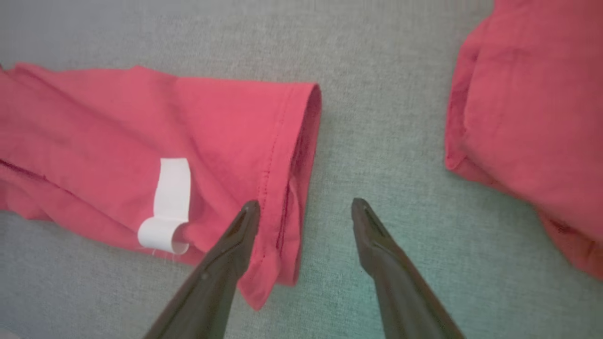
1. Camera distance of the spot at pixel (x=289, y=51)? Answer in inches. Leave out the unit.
6.5
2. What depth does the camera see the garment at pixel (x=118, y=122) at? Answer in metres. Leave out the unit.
0.149
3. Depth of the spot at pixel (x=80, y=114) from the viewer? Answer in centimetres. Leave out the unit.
16.4
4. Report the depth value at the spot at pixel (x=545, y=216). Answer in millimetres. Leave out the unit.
119
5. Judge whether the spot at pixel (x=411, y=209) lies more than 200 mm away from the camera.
No
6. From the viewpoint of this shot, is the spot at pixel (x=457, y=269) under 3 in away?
No
